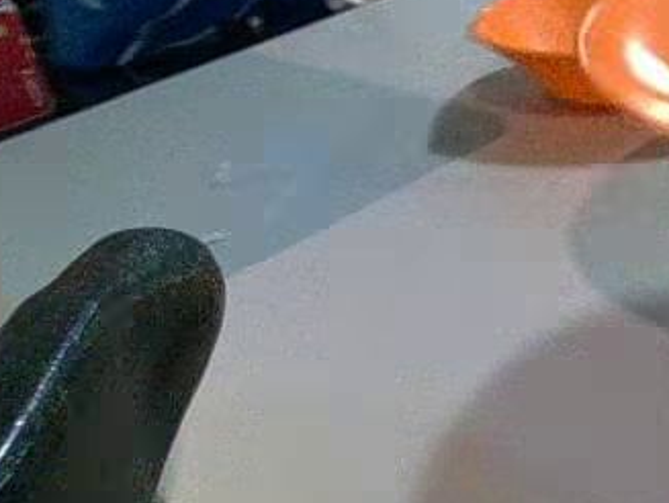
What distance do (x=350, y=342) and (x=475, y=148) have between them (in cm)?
18.9

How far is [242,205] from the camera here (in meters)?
0.51

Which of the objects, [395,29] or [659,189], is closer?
[659,189]

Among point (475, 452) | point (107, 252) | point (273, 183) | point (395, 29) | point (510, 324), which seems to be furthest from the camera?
point (395, 29)

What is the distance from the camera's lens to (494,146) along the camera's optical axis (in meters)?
0.50

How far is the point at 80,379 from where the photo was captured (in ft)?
0.24

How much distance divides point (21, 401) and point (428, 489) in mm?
236

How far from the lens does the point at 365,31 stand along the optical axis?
2.603 feet

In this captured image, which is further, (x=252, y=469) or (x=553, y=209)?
(x=553, y=209)

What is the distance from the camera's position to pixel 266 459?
0.32 m

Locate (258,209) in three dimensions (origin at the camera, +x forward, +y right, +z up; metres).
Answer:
(0.499, -0.044, 0.025)

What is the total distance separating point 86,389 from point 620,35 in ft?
0.88

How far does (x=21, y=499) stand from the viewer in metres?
0.07

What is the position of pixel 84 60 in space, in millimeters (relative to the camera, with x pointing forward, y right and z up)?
(875, -257, 198)

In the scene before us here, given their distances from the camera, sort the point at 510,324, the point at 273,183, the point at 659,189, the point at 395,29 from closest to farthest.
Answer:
the point at 510,324
the point at 659,189
the point at 273,183
the point at 395,29

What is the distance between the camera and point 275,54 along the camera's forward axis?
31.18 inches

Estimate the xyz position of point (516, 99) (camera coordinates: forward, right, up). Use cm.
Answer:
(55.8, 12.4, 10.4)

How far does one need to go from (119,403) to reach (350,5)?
868 millimetres

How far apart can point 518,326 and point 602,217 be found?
91mm

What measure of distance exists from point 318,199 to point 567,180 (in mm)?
144

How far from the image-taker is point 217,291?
0.10 m

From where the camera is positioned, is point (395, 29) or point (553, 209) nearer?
point (553, 209)

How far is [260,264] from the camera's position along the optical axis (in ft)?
1.45
